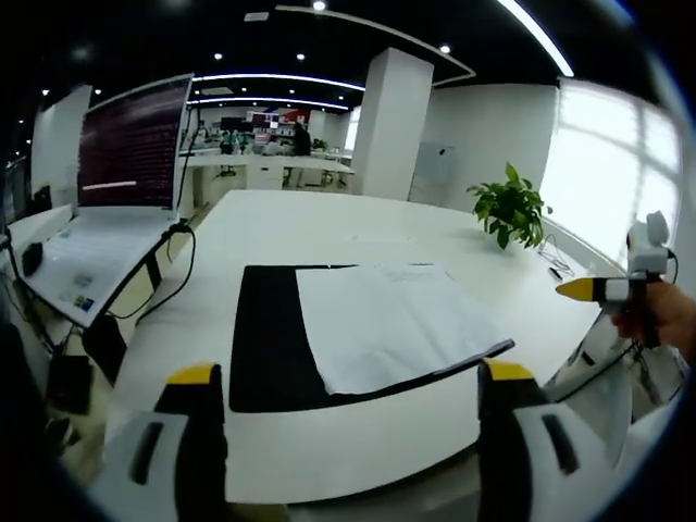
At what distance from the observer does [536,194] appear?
2.652ft

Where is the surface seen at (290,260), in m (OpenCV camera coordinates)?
(-0.136, -0.001, 0.511)

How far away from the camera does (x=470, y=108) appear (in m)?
2.570

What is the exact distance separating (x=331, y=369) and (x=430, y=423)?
149 mm

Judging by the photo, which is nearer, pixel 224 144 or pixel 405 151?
pixel 405 151

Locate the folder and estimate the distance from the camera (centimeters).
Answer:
[266,338], 30.5 centimeters

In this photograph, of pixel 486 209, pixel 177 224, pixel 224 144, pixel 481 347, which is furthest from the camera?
pixel 224 144

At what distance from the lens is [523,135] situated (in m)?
1.862

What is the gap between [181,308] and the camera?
310 millimetres

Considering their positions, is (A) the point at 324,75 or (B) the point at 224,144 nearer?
(A) the point at 324,75

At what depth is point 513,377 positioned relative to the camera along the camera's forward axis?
0.074m

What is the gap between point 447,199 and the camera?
3234mm

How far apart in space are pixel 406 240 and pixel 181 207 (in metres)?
2.432

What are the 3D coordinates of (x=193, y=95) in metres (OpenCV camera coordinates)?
(-3.881, -4.082, 3.476)

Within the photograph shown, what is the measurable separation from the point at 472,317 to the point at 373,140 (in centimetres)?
276.7

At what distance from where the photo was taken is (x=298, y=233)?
0.649 metres

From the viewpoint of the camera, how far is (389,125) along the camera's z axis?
257.3 cm

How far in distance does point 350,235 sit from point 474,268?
405mm
